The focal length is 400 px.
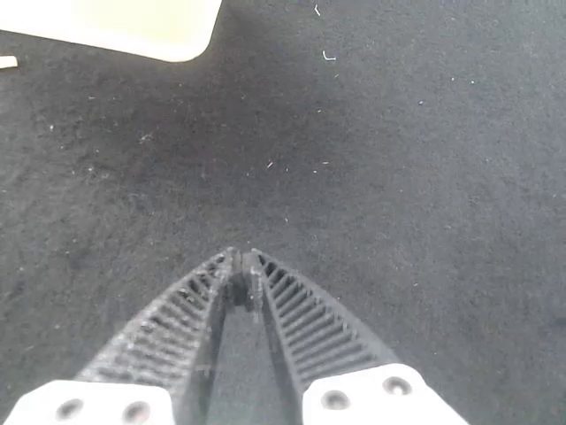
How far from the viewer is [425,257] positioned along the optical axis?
0.578 ft

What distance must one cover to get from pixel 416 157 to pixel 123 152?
0.139m

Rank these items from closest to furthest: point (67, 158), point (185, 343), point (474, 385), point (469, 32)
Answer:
point (185, 343)
point (474, 385)
point (67, 158)
point (469, 32)

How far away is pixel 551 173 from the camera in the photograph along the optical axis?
19.7cm

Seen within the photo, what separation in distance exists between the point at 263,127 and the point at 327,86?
0.139 feet

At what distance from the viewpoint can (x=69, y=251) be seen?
167 millimetres

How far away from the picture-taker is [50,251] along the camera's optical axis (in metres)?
0.166

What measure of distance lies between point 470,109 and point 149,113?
0.163m

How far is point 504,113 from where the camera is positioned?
0.209 meters

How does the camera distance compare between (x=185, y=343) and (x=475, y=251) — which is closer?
(x=185, y=343)

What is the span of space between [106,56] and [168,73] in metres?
0.034

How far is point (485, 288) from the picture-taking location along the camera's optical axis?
172 mm

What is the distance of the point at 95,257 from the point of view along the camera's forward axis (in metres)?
0.167

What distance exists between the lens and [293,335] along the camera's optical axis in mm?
97

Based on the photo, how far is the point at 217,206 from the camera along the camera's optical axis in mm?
179

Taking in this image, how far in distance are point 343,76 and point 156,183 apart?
0.111m

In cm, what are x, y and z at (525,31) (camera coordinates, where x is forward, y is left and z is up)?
(23.4, -14.5, 10.2)

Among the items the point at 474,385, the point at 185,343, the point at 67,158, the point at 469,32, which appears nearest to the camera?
the point at 185,343

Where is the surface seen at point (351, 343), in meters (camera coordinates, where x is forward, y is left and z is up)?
(0.093, -0.017, -0.032)

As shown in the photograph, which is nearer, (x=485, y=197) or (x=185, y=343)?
(x=185, y=343)

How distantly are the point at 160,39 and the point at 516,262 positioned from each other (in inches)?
7.96

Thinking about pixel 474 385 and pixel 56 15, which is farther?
pixel 56 15

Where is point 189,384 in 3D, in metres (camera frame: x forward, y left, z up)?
(0.085, 0.018, -0.037)
